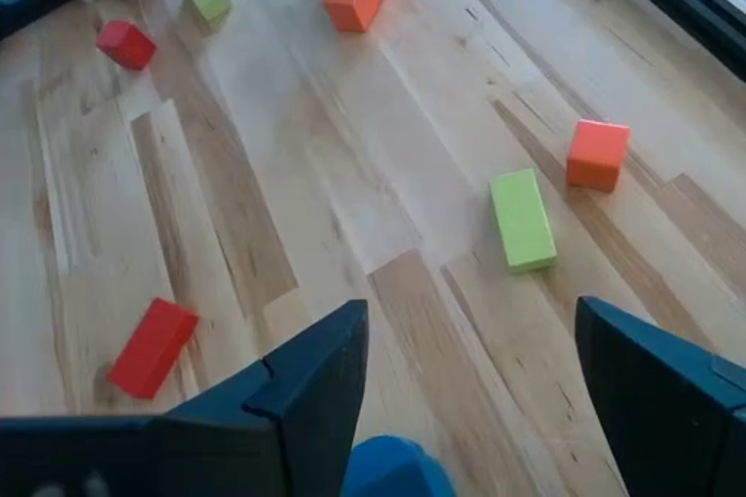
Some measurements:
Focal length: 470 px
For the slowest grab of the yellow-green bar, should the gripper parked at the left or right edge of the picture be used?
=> left
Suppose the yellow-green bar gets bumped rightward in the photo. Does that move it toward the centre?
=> no
